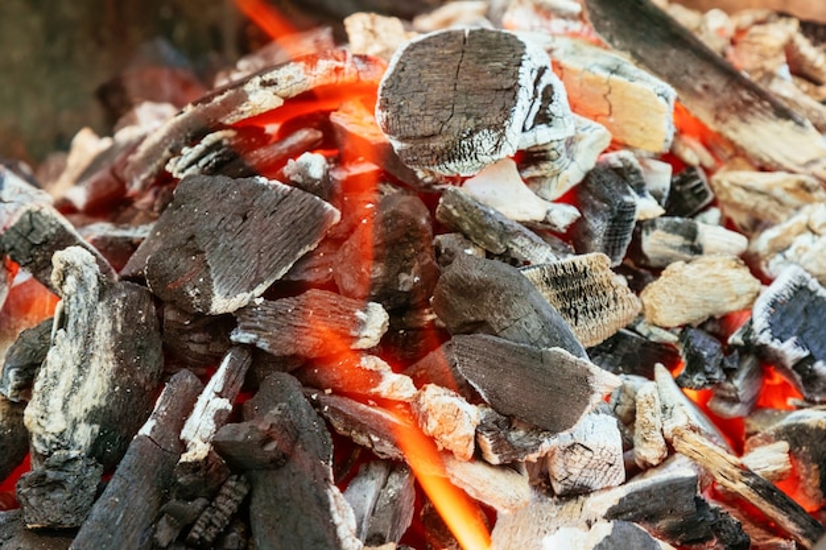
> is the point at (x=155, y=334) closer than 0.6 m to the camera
yes
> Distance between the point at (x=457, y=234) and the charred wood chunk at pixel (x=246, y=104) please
around 0.103 m
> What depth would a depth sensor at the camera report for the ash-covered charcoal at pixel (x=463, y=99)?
around 0.462 m
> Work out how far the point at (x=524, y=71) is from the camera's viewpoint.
around 0.465 m
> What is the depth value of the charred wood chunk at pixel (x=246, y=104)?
around 0.487 m
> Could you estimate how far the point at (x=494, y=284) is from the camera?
around 0.426 m
